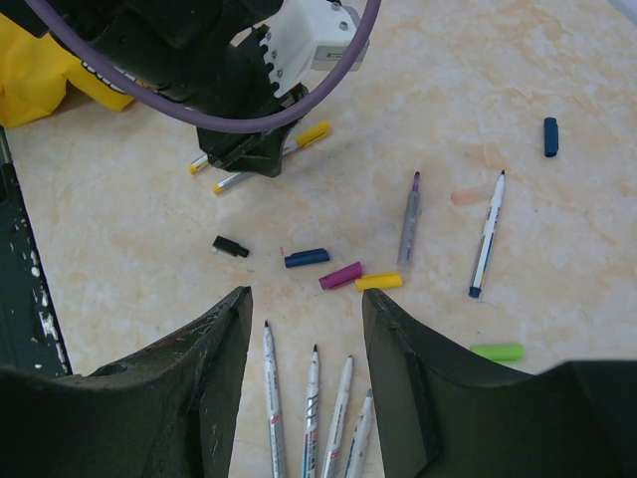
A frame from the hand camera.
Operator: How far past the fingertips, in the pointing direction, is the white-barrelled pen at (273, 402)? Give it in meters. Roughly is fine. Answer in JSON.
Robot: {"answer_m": 0.03}
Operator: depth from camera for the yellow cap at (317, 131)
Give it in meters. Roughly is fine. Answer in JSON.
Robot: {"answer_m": 0.42}
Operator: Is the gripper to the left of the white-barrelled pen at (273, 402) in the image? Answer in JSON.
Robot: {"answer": false}
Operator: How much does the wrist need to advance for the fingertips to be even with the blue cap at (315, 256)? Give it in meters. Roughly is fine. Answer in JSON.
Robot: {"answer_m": 0.14}
